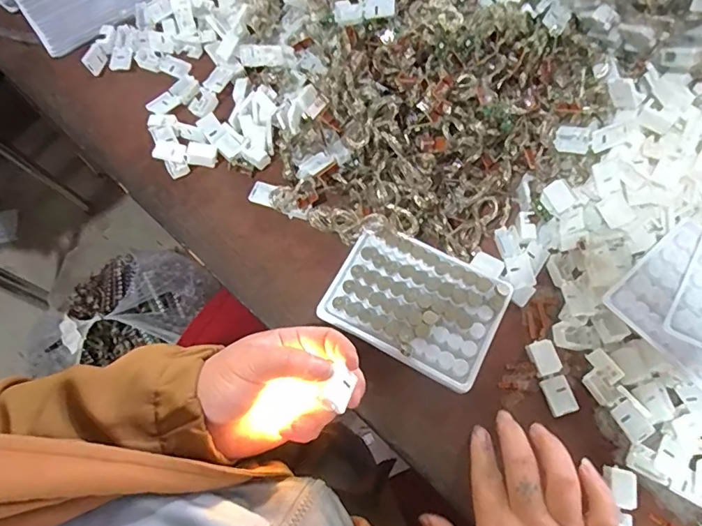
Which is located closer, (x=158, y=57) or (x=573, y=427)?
(x=573, y=427)

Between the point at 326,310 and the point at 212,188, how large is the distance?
167 mm

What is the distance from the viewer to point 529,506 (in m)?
0.288

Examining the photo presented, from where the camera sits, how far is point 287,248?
0.417 m

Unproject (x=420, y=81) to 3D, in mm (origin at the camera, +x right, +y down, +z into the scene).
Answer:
(57, -149, 391)

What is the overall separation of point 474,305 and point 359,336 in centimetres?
9.4

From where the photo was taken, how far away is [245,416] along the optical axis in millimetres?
307

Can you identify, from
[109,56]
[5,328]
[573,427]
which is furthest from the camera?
[5,328]

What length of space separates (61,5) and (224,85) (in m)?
0.175

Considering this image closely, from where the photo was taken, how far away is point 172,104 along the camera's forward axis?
47.0 centimetres

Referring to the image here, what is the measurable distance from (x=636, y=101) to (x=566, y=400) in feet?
0.785

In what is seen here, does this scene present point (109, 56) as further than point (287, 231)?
Yes

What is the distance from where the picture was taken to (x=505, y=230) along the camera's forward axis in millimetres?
407

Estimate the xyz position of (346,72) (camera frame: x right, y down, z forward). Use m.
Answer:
(-0.004, -0.167, 0.416)

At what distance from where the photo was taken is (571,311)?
371mm

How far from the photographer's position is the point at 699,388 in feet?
1.104

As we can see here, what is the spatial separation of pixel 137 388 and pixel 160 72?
341mm

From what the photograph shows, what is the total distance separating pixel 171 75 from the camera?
0.492 metres

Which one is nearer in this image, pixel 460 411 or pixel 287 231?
pixel 460 411

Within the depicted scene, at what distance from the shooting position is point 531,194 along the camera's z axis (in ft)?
1.360

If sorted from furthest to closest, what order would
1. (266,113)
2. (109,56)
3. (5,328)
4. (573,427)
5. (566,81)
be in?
(5,328), (109,56), (266,113), (566,81), (573,427)

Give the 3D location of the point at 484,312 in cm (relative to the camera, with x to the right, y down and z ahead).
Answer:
(10.5, 3.9, 37.3)

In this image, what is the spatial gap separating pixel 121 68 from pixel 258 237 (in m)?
0.250
